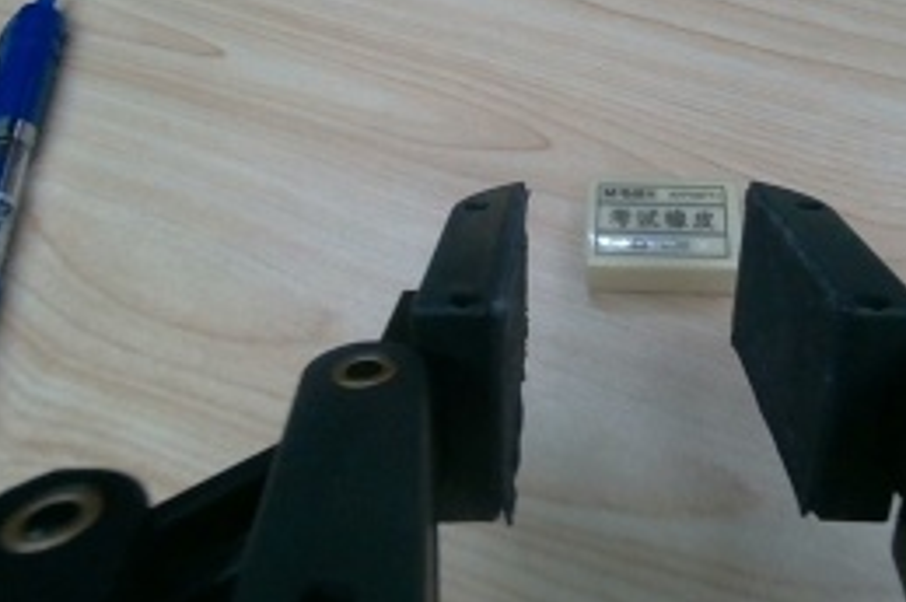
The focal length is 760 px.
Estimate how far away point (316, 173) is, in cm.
18.6
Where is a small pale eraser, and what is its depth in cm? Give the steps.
Location: (666, 222)
Edge pixels: (664, 183), (664, 292)
Apparent span = 292 - 183 = 109 px
True span ≈ 2.3 cm
Distance = focal length × true span / apparent span = 760 × 2.3 / 109 = 16.0 cm
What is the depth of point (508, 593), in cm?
13.4
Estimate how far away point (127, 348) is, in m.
0.16
